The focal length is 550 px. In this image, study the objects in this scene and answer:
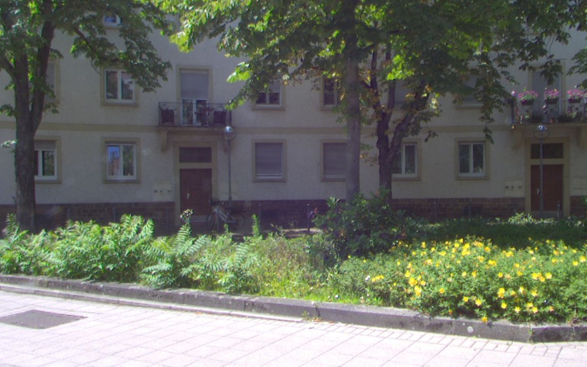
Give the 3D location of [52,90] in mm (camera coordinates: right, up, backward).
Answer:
(-7937, 2948, -18300)

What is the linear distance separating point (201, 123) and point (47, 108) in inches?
242

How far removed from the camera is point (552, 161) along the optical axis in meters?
23.4

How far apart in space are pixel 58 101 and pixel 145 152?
3786 millimetres

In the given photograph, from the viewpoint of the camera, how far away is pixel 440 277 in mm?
5652

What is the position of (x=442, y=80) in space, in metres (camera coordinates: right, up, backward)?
(2.50, 1.66, -9.17)

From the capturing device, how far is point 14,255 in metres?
9.67

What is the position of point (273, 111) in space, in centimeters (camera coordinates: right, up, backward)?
(-87, 303, -2411)

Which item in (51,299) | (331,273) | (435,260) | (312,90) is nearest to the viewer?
(435,260)

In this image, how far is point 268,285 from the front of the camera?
743 centimetres

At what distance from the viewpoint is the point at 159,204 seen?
23.0 meters

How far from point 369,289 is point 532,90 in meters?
20.4

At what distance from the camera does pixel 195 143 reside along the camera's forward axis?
924 inches

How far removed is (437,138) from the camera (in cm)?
2423

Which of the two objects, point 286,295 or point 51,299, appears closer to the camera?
point 286,295

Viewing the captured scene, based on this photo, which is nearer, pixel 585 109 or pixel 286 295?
pixel 286 295

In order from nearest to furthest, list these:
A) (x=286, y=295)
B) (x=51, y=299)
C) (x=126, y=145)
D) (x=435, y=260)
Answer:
(x=435, y=260) → (x=286, y=295) → (x=51, y=299) → (x=126, y=145)

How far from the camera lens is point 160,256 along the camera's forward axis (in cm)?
772

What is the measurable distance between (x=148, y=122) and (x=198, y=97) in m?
2.35

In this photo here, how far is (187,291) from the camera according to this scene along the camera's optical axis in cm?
717

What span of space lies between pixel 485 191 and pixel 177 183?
43.9ft

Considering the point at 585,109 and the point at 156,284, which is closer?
the point at 156,284

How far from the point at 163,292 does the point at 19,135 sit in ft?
43.7
